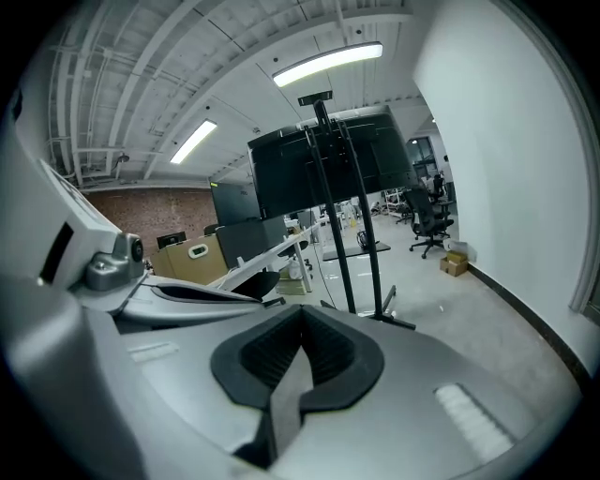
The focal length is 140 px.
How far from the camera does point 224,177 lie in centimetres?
353.5

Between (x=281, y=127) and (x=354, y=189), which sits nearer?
(x=354, y=189)

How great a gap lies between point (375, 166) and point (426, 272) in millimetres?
1396

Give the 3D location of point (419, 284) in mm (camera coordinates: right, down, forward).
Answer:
(1204, 487, 1193)

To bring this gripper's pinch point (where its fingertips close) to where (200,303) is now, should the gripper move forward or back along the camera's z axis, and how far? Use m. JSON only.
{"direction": "back", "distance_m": 0.034}

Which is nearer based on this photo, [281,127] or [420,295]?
[420,295]

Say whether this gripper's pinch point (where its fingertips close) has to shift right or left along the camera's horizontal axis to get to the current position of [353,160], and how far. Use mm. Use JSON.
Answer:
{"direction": "right", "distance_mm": 306}

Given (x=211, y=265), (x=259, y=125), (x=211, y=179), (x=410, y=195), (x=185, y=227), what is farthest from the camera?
(x=211, y=179)

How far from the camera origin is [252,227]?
3.102ft

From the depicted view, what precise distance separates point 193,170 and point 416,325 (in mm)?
4663

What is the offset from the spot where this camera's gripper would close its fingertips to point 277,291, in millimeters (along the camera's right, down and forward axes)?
(-343, 665, 1711)

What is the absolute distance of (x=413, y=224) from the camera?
1.763 meters

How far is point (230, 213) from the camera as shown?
0.926 metres

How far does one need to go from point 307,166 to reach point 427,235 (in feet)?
6.327

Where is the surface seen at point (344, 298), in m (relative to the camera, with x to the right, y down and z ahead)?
(0.429, 0.643, 1.397)

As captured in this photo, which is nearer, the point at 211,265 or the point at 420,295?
the point at 211,265

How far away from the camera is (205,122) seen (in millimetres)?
1287

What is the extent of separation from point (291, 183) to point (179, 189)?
360.7 centimetres

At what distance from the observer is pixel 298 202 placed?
95.0cm

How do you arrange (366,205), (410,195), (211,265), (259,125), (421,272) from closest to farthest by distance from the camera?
(211,265)
(366,205)
(421,272)
(410,195)
(259,125)

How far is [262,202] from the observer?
3.336 ft

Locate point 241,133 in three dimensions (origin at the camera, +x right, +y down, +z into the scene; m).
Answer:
(-1.196, -1.995, 2.211)

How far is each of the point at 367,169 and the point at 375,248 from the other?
0.528 meters

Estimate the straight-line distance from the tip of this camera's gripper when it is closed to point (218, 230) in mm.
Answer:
735

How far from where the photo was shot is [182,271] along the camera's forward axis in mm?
479

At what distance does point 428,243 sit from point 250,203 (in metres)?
2.448

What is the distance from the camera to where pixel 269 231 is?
3.688ft
